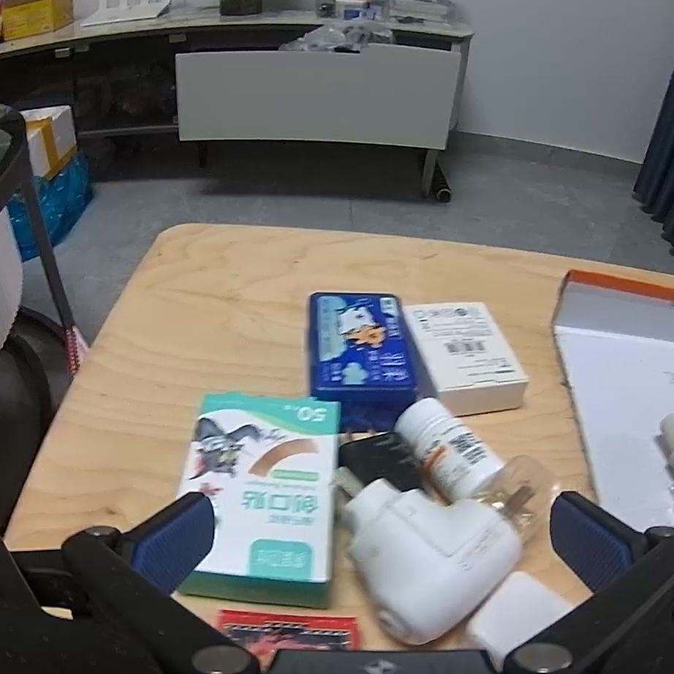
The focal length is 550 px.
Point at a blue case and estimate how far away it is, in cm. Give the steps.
Position in the image: (361, 346)
Edge pixels: (308, 357), (410, 352)
Apparent size = sqrt((410 - 308)^2 + (357 - 352)^2) = 102 px
True size: about 5.7 cm
Distance = focal length * true size / apparent size = 550 * 5.7 / 102 = 30.7 cm
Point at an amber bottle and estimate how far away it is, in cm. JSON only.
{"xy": [515, 493], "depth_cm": 25.0}
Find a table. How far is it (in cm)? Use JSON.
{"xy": [240, 270], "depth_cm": 40.5}
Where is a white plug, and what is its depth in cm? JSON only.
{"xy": [430, 555], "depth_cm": 20.1}
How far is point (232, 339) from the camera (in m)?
0.349
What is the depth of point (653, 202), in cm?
149.5
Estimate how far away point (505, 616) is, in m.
0.204
